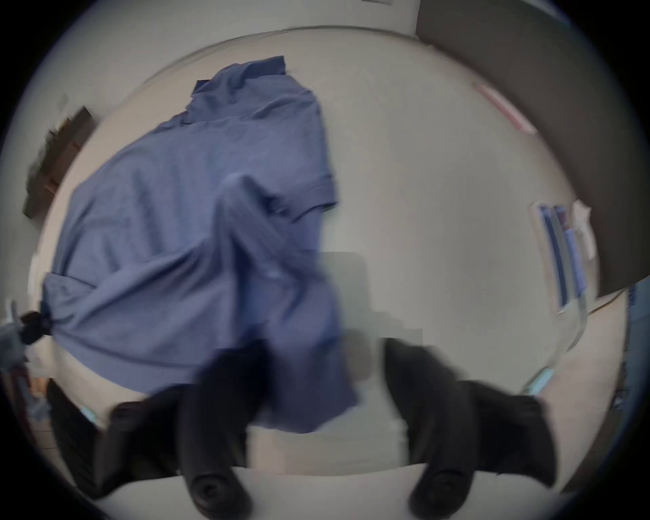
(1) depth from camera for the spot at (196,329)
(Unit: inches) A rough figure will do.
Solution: Roughly 6 inches from the viewpoint.
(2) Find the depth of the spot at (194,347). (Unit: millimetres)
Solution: 152 millimetres, roughly.
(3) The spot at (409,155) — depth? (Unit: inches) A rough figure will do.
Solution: It's 6 inches away.
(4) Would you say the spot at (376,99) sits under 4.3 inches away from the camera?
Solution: No.
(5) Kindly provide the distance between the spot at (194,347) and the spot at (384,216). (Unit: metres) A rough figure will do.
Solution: It comes to 0.21 metres.
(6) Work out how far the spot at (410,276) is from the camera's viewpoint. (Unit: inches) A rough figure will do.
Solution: Maybe 5 inches.
